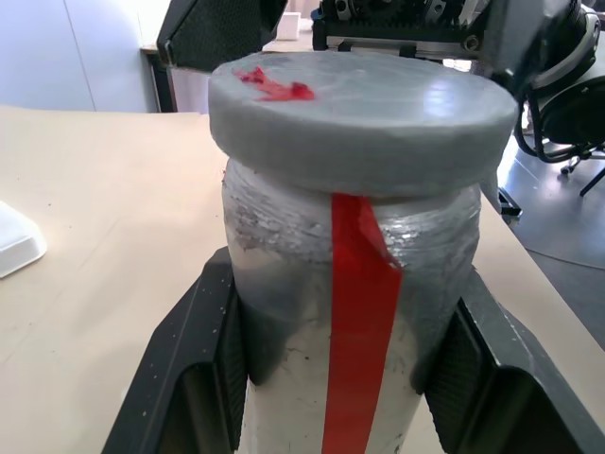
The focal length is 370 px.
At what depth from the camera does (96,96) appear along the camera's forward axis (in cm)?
84.3

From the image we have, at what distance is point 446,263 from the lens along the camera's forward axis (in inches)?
2.31

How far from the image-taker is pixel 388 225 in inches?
2.18

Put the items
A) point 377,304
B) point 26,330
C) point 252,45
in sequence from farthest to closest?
1. point 26,330
2. point 252,45
3. point 377,304

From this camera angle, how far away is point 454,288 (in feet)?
0.203

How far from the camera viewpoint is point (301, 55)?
75mm

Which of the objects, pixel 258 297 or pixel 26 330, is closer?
pixel 258 297

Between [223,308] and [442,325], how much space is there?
38 millimetres

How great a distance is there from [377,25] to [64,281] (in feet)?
0.953

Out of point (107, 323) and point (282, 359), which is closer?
point (282, 359)

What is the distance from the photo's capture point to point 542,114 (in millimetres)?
284

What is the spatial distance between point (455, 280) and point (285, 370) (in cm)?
3.4

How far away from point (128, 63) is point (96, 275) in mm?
815

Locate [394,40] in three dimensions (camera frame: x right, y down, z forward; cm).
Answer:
(3.2, -6.6, 13.0)

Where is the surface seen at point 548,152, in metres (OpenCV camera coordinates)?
(0.203, -0.062, 0.304)

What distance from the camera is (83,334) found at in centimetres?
24.9

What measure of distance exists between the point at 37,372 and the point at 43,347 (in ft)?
0.061

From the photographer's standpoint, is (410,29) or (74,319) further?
(74,319)

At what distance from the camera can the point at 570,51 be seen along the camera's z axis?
257mm

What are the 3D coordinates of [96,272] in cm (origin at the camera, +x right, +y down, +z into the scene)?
(-16.6, 3.6, 30.0)

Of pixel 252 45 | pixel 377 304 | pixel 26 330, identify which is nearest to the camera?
pixel 377 304

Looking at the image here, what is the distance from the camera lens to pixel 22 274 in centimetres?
29.6

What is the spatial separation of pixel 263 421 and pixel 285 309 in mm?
38
